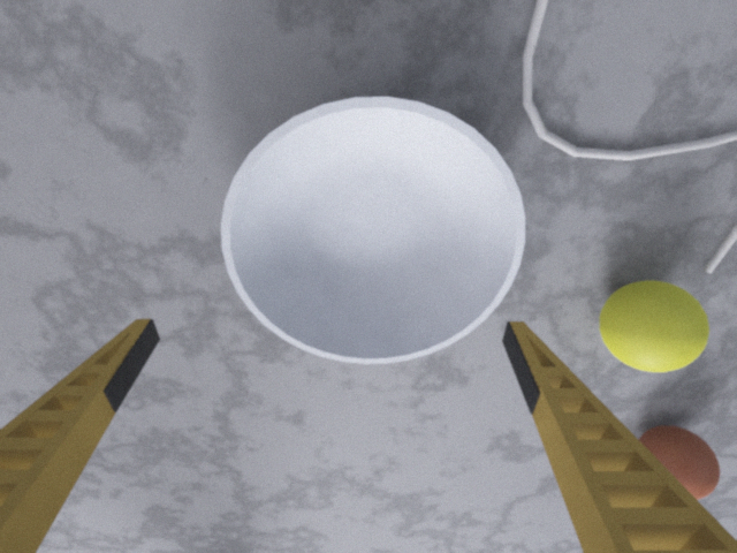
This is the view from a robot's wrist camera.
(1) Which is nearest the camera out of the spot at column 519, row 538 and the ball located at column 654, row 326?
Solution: The ball located at column 654, row 326.
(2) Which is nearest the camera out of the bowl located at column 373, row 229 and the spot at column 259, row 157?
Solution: The spot at column 259, row 157.
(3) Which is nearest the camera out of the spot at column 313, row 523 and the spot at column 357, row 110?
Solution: The spot at column 357, row 110.
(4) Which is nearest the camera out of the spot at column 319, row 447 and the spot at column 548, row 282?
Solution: The spot at column 548, row 282.
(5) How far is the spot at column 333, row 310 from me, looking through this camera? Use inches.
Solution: 7.2 inches.
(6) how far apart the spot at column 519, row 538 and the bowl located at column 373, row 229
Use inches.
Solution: 12.0 inches.
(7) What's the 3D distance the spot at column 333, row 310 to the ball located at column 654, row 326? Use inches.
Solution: 5.2 inches.
